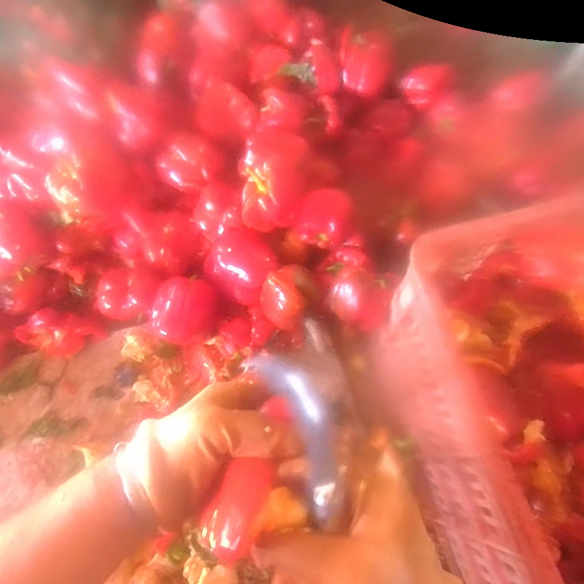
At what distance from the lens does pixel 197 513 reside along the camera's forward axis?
26.4cm

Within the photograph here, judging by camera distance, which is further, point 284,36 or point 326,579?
point 284,36

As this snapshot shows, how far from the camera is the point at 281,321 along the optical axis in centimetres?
60.9

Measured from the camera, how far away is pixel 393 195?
0.707 meters

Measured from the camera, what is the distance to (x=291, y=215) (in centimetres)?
62.5

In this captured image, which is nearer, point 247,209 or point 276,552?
point 276,552

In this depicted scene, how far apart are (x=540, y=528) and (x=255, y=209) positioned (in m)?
0.504

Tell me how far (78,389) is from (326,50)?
28.88 inches

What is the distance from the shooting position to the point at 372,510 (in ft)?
0.742

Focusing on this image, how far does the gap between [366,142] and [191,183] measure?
32.3cm

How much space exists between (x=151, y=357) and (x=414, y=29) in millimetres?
758

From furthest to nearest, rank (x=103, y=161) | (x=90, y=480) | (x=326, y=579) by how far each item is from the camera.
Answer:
(x=103, y=161), (x=90, y=480), (x=326, y=579)

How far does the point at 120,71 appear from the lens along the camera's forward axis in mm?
889

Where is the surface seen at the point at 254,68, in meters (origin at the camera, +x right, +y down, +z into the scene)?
(-0.069, -0.409, 0.744)

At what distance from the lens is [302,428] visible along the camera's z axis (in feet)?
0.721

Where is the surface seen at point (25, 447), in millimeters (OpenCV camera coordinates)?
(-402, 234, 612)

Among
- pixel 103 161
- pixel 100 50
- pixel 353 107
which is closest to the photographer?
pixel 103 161

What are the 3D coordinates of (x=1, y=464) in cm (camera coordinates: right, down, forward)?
(-43.5, 25.8, 60.7)

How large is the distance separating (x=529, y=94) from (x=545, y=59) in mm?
57

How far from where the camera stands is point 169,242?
2.235 ft

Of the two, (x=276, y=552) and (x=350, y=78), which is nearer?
(x=276, y=552)

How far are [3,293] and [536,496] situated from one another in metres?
0.754

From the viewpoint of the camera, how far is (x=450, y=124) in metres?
0.773
